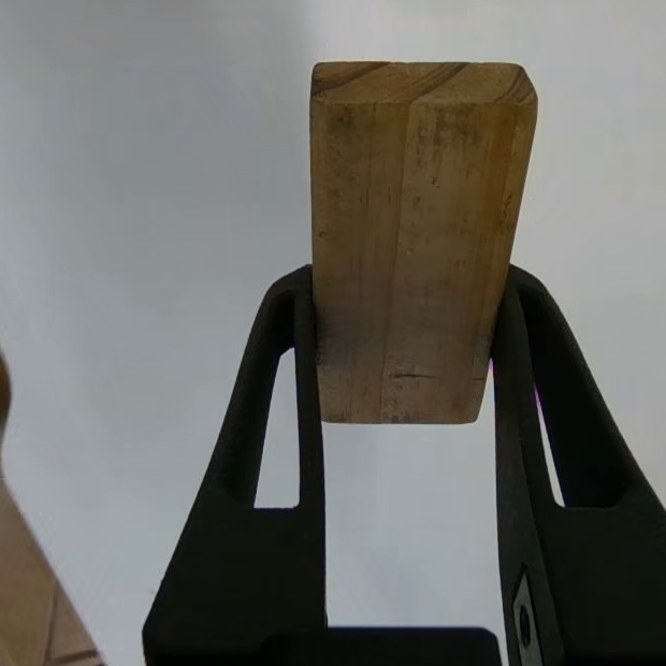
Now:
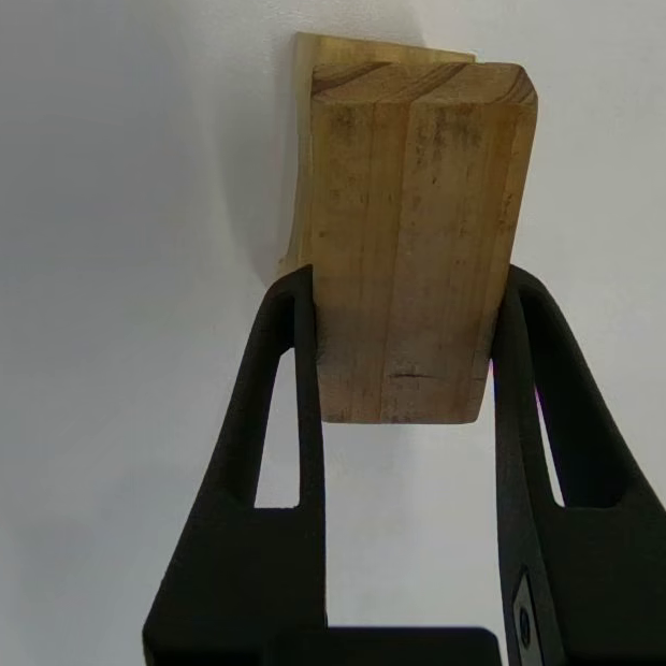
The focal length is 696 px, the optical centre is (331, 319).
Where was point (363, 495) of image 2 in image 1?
hidden
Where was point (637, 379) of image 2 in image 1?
out of view
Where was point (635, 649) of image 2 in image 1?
on the gripper
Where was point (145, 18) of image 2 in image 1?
out of view
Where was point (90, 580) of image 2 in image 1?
[260, 218]
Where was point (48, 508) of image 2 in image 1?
[232, 153]
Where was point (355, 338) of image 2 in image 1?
moved
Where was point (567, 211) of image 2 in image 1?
out of view
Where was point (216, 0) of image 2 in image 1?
out of view
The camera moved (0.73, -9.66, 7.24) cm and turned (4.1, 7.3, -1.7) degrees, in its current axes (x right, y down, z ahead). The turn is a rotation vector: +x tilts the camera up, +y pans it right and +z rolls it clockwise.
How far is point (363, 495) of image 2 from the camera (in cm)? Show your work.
In image 1: hidden, so can't triangulate
Depth by eye ≈ 20.9 cm
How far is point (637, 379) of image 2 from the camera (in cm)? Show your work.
In image 1: out of view, so can't triangulate
Depth by eye ≈ 21.7 cm
